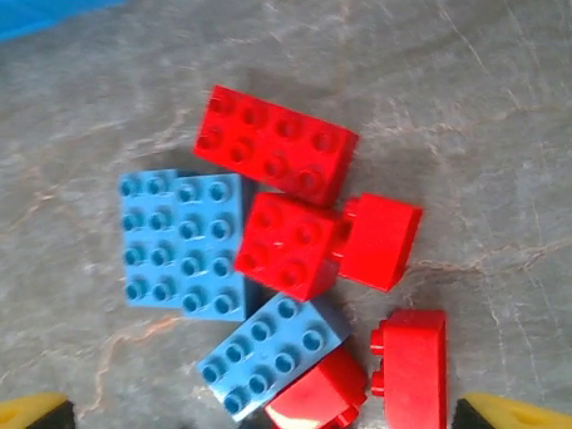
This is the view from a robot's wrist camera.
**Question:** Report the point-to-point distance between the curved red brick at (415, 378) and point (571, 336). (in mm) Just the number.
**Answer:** 61

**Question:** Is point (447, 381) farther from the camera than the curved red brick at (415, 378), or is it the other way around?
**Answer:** point (447, 381)

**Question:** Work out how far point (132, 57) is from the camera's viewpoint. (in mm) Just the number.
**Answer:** 249

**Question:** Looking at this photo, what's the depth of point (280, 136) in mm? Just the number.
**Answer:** 199

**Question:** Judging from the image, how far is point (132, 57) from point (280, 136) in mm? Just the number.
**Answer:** 104

